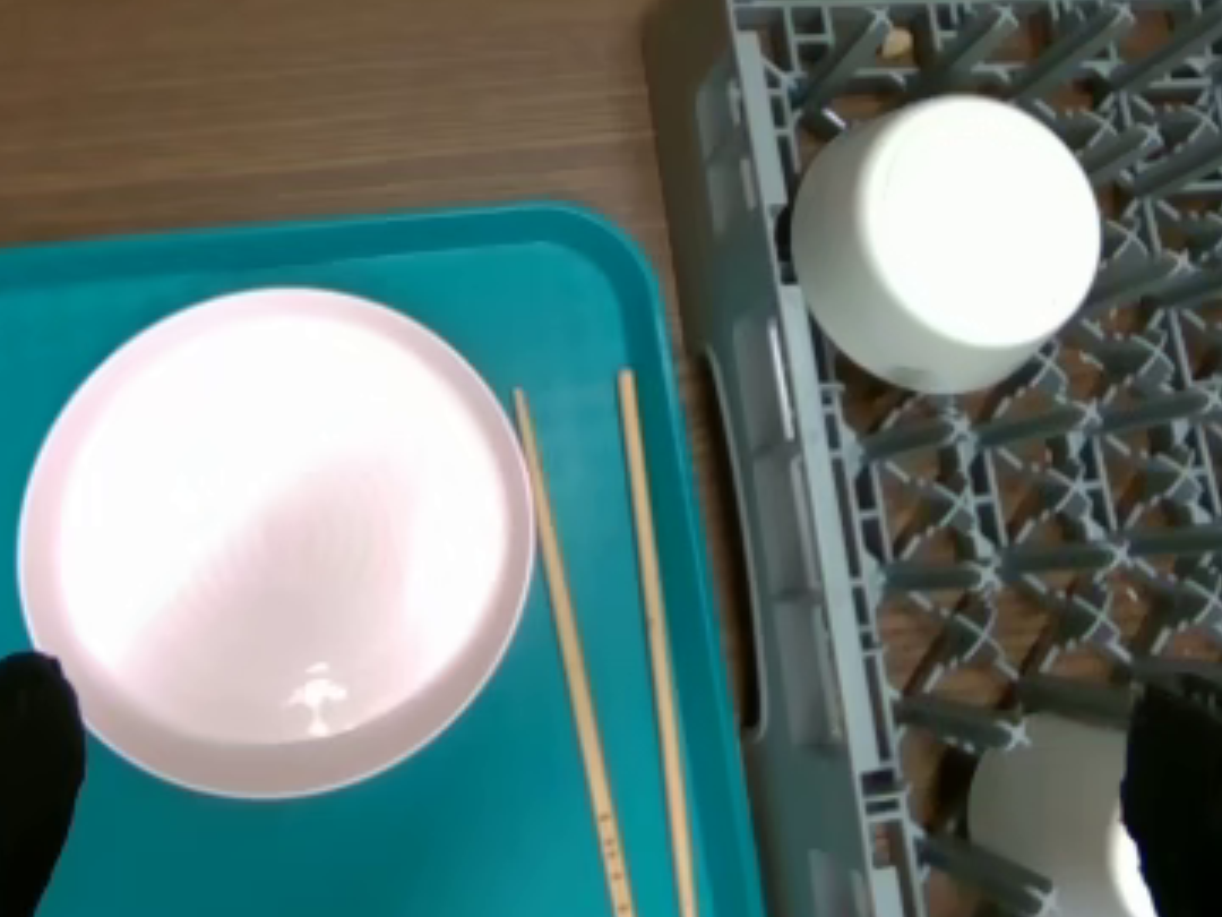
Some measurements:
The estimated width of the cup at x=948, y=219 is 11.4 cm.
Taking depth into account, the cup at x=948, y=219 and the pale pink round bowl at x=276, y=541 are 28.1 cm apart.
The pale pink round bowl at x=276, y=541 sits 42.6 cm from the camera.
